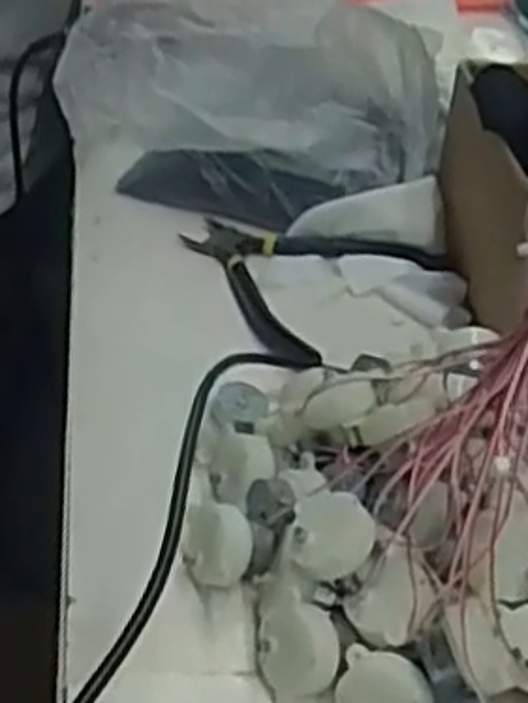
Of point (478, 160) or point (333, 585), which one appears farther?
point (478, 160)

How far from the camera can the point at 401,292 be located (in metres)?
0.640

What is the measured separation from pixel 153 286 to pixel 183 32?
151mm

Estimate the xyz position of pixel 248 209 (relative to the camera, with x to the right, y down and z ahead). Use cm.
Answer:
(-0.9, -8.6, 68.6)

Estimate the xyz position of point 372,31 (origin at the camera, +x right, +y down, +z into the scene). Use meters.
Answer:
(0.064, -0.190, 0.679)

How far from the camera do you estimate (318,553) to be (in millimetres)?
415

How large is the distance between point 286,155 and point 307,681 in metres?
0.348

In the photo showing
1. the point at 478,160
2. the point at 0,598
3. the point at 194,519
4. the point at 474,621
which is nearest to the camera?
the point at 474,621

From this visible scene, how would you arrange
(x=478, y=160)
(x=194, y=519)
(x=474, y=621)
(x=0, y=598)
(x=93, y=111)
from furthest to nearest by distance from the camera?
(x=0, y=598) > (x=93, y=111) > (x=478, y=160) > (x=194, y=519) > (x=474, y=621)

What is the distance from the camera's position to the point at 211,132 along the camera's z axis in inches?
25.60

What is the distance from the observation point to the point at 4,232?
3.905ft

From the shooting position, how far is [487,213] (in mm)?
592

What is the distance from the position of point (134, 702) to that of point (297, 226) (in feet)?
1.091

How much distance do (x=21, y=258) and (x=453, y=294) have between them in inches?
26.55

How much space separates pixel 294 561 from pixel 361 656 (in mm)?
43

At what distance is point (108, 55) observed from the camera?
0.651 m

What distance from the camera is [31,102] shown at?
1091mm

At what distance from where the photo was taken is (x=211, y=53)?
0.646m

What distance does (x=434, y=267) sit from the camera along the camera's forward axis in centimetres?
64.2

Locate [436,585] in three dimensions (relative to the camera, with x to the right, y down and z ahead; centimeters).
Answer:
(6.2, 8.4, 41.5)

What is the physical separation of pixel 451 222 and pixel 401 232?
0.033 m

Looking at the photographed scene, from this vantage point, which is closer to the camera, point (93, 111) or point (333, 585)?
point (333, 585)
